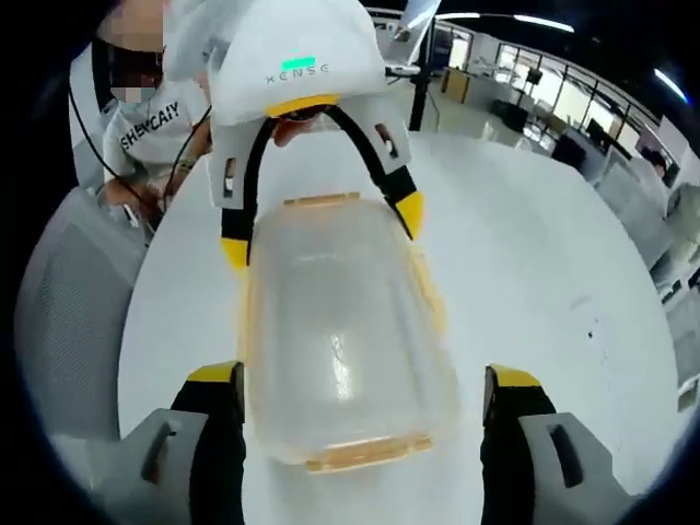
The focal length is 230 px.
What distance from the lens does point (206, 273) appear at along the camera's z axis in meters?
0.217

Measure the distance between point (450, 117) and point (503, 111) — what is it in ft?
4.811

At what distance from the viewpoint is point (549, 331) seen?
0.191 metres

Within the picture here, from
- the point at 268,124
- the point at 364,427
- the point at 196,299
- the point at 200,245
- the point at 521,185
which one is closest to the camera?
the point at 268,124

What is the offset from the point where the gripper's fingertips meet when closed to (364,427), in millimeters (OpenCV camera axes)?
(-8, 56, 5)

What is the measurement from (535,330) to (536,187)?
35.5 centimetres

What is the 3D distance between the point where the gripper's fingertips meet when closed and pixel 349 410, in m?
0.045

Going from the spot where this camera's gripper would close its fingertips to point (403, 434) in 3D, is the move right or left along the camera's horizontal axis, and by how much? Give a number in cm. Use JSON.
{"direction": "right", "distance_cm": 1.9}

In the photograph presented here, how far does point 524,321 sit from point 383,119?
0.771 feet

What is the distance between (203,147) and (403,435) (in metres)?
0.891

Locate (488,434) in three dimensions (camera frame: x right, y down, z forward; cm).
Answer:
(5.4, 7.1, 6.7)

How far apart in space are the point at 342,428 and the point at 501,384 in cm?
10.8

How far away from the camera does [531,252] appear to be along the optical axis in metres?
0.259

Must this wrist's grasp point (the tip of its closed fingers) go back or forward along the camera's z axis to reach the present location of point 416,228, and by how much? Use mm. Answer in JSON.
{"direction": "forward", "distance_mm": 53}

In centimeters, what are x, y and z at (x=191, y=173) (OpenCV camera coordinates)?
(-33.6, -18.6, 34.8)

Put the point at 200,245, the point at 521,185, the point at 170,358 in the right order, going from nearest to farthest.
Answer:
the point at 170,358, the point at 200,245, the point at 521,185

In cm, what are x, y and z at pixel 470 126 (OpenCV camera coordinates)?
(166.1, -208.8, 271.8)

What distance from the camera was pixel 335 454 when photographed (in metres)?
0.120

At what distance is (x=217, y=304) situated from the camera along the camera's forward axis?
0.649ft

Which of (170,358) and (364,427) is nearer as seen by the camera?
(364,427)

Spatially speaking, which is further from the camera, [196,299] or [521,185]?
[521,185]

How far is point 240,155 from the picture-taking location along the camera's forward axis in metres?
0.110

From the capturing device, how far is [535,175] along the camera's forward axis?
0.410m

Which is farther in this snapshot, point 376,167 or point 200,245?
point 200,245

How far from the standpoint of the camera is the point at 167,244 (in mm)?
241

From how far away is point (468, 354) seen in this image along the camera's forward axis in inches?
7.13

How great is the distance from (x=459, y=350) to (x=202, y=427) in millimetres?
196
